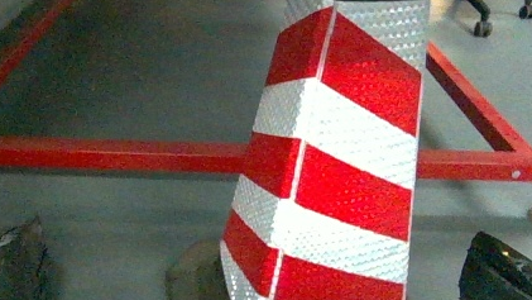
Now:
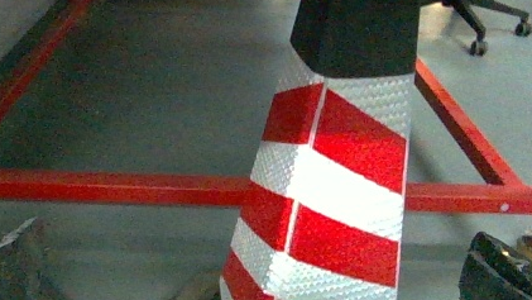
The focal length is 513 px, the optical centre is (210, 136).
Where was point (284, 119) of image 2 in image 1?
[290, 54]
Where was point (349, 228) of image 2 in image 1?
[359, 172]
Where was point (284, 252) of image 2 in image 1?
[290, 199]
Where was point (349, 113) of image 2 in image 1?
[360, 41]
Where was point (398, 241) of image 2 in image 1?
[411, 190]
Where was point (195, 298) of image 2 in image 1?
[194, 265]
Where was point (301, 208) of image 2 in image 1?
[308, 148]
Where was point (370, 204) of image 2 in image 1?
[382, 146]
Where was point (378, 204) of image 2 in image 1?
[390, 146]
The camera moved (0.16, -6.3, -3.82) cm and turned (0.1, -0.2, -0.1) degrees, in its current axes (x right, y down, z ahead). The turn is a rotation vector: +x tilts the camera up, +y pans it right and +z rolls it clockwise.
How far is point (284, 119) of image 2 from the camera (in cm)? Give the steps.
Match in image 1: (290, 54)
Lens distortion: small
Without the rotation = (290, 54) rotated by (-0.1, 0.2, 0.1) degrees = (292, 55)
Parallax in y = 55 − 119 = -64 px
Pixels from centre = 55 − 136 = -81 px
Depth = (focal length × move down − pixels from centre × move ahead) / parallax = (513 × (-6.3) − (-81) × (-3.82)) / (-64) = (-3231.9 − 309.42) / (-64) = -3541.32 / (-64) = 55.3 cm
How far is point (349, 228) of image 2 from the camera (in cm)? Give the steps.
Match in image 1: (359, 172)
Lens distortion: small
Without the rotation = (359, 172) rotated by (-0.1, 0.2, 0.1) degrees = (361, 173)
Parallax in y = 173 − 228 = -55 px
Pixels from centre = 173 − 136 = 37 px
Depth = (focal length × move down − pixels from centre × move ahead) / parallax = (513 × (-6.3) − 37 × (-3.82)) / (-55) = (-3231.9 − (-141.34)) / (-55) = -3090.56 / (-55) = 56.2 cm
